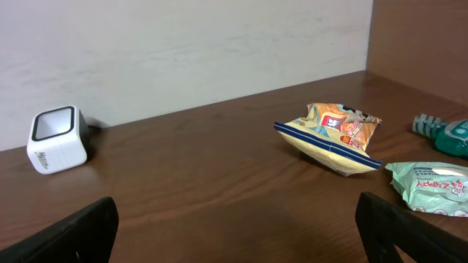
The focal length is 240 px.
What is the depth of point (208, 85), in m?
0.607
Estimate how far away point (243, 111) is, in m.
0.567
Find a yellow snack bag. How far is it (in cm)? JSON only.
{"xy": [330, 135], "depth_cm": 33.8}
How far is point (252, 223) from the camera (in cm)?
29.3
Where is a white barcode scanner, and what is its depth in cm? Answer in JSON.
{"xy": [57, 148], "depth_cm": 43.1}
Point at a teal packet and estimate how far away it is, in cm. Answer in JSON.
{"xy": [429, 183], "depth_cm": 26.6}
